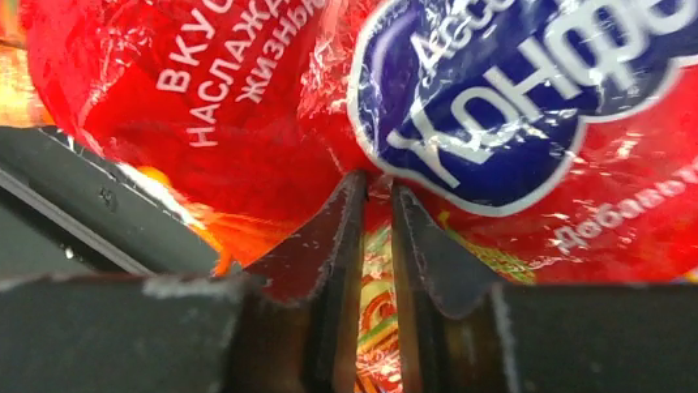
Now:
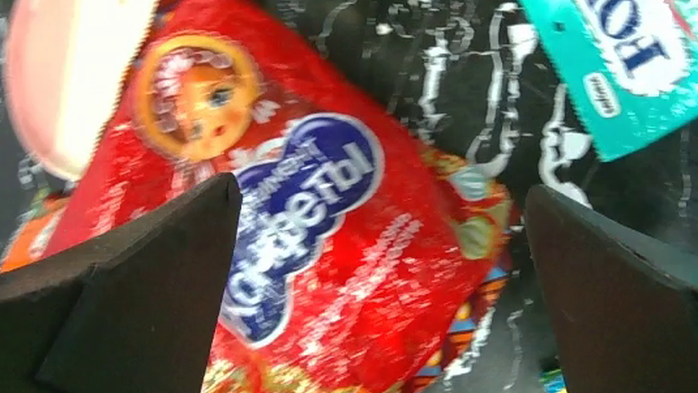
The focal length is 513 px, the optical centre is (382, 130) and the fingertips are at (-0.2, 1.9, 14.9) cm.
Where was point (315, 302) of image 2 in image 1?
[619, 178]
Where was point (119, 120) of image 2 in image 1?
out of view
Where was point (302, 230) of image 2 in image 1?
[640, 37]
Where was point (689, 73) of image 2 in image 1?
out of view
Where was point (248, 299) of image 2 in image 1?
[479, 135]
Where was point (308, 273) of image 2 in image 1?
[623, 126]
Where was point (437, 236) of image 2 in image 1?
out of view
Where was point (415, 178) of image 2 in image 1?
out of view
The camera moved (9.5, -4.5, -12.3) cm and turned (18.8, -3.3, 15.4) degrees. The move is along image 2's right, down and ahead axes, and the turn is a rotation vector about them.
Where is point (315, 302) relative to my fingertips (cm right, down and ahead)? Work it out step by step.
In image 1: (619, 178)
Lens distortion: small
Without the rotation = (619, 178) rotated by (-18.8, 3.3, -15.4) degrees = (702, 283)
Shift in x = 702 - 315 = 387 px
Pixels from centre = 702 - 382 = 320 px
Depth = (focal length · move right - pixels from centre · move ahead) / shift = (513 · 9.5 - 320 · (-12.3)) / 387 = (4873.5 - (-3936)) / 387 = 8809.5 / 387 = 22.8 cm
Right of the camera = (x - centre x) · depth / focal length = (315 - 382) · 22.8 / 513 = -3.0 cm
Down from the camera = (y - centre y) · depth / focal length = (302 - 130) · 22.8 / 513 = 7.6 cm
From the fingertips = (right, down, depth) - fingertips = (-3.0, 7.6, 22.8) - (-0.2, 1.9, 14.9) = (-2.8, 5.7, 7.9) cm
Between the fingers? no
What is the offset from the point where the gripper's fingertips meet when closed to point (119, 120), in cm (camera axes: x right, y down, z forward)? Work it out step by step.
In image 1: out of view, so can't triangulate
Estimated depth ≈ 25.7 cm
Right of the camera = (x - centre x) · depth / focal length = (119 - 382) · 25.7 / 513 = -13.2 cm
Down from the camera = (y - centre y) · depth / focal length = (120 - 130) · 25.7 / 513 = -0.5 cm
From the fingertips = (right, down, depth) - fingertips = (-13.2, -0.5, 25.7) - (-0.2, 1.9, 14.9) = (-13.0, -2.4, 10.8) cm
Between the fingers? no
